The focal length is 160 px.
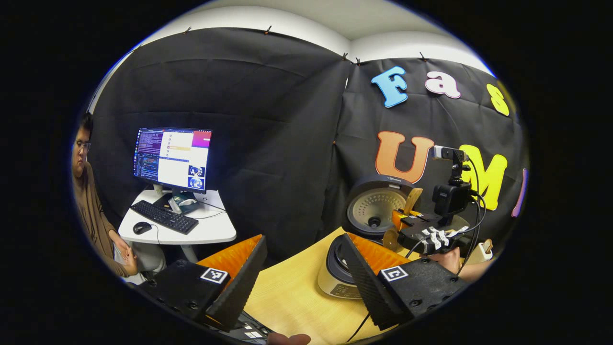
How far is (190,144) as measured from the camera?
15.57 inches

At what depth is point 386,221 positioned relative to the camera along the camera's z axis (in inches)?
15.68

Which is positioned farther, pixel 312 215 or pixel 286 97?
pixel 312 215

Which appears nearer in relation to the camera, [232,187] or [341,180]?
[232,187]

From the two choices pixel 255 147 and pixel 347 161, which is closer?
pixel 255 147

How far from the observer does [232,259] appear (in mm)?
88

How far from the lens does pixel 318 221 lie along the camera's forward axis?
997 mm

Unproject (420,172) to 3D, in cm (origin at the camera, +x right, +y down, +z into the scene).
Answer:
(56.1, -0.7, 58.6)

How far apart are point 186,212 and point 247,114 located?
0.60m

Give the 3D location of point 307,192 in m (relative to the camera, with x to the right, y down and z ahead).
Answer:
(0.009, 0.134, 0.942)

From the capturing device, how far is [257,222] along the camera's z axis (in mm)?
880

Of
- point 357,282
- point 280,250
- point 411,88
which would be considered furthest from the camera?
point 280,250

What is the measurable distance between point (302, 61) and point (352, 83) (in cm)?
41.4

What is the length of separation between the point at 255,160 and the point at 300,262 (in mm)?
621

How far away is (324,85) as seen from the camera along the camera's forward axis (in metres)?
0.83

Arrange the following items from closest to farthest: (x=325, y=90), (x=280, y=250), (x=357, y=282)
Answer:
(x=357, y=282), (x=325, y=90), (x=280, y=250)

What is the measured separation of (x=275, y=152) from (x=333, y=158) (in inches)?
14.57

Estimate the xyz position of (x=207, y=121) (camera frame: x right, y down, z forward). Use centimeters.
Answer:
(-48.6, -29.3, 59.6)

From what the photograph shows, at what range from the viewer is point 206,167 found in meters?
0.43

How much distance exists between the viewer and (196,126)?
1.868 feet

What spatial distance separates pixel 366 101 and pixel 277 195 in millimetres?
889

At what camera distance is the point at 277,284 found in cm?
32.6

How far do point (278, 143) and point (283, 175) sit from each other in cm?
20.8
